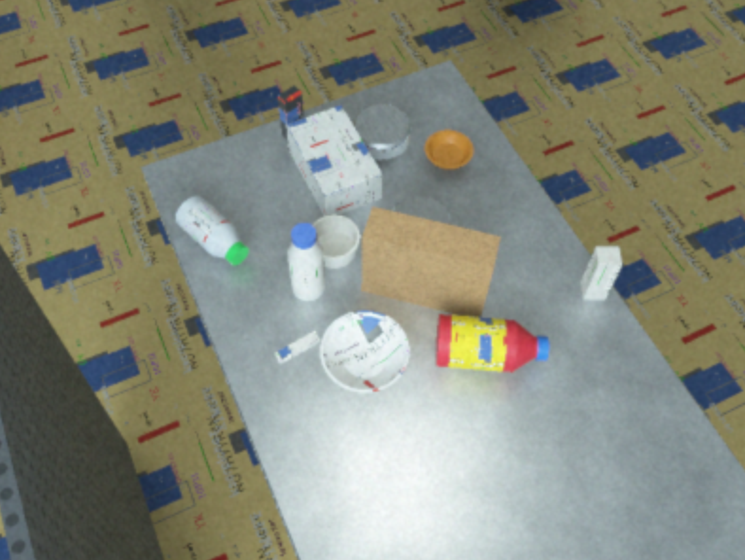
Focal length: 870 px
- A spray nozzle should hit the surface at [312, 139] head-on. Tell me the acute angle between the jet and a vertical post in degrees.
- Roughly 0 degrees.
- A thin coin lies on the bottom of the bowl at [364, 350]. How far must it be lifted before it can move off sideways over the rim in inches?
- Roughly 0.9 inches.
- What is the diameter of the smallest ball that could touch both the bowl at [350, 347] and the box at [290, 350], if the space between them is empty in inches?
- Roughly 0.7 inches.
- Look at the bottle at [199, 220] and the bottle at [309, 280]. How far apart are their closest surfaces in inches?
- Roughly 2.7 inches.
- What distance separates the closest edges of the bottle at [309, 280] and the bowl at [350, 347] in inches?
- Roughly 2.1 inches.
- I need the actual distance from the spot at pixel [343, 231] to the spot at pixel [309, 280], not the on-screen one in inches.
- Roughly 4.8 inches.
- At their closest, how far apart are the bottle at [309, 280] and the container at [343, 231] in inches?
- Roughly 0.4 inches.
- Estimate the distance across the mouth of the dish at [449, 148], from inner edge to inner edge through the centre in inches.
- Roughly 2.4 inches.
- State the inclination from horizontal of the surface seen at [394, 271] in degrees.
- Roughly 90 degrees.
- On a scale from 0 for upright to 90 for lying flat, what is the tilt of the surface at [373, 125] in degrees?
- Roughly 90 degrees.
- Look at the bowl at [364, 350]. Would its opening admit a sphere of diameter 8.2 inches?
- No.
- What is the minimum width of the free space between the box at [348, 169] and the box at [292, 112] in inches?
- Roughly 0.6 inches.
